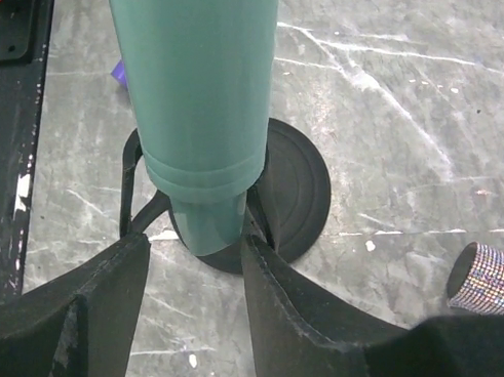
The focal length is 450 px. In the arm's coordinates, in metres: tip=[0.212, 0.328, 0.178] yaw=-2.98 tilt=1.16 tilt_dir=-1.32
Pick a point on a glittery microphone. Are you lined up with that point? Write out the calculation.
Glittery microphone: pixel (498, 285)
Spot straight below the gripper: (189, 244)
Offset right in the picture ≈ 0.146 m
Offset up in the picture ≈ -0.007 m
Picture right, in the arm's axes = (cos(yaw), sin(yaw)) = (cos(-2.98), sin(-2.98)) = (-0.987, -0.161)
Picture up, in the arm's axes = (-sin(yaw), cos(yaw)) = (0.161, -0.987)
Move = offset right · picture right + offset up · picture up = 0.146 · (-0.987, -0.161) + (-0.007) · (0.161, -0.987) = (-0.145, -0.017) m
Target = tip + move = (0.212, 0.328) + (-0.145, -0.017) = (0.067, 0.311) m
Distance to move = √((-0.145)² + (-0.017)²) = 0.146 m
Lined up (within 0.02 m)? 0.146 ≥ 0.02, so no
